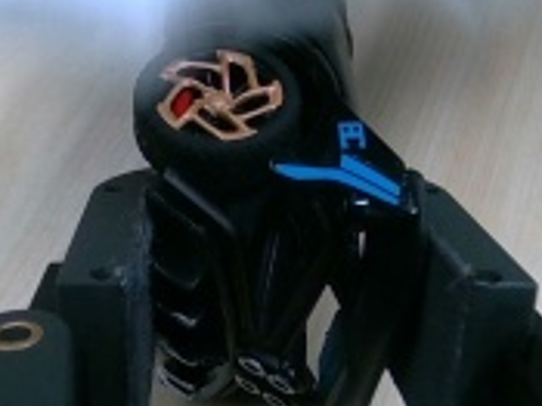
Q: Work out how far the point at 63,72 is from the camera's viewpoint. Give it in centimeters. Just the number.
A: 18.1
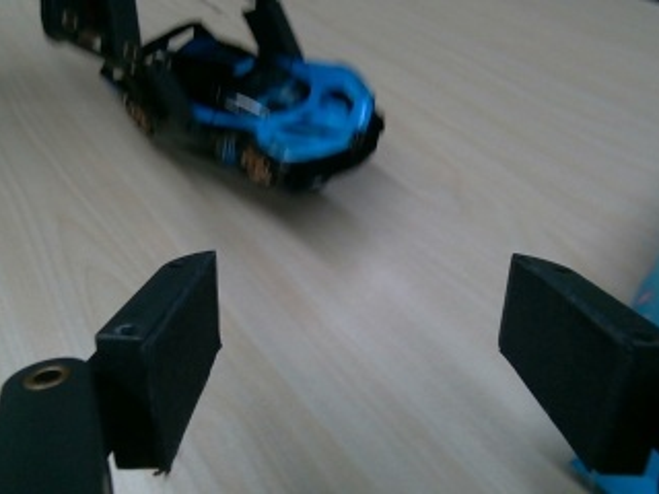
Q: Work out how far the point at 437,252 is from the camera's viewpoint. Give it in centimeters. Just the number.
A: 21.8
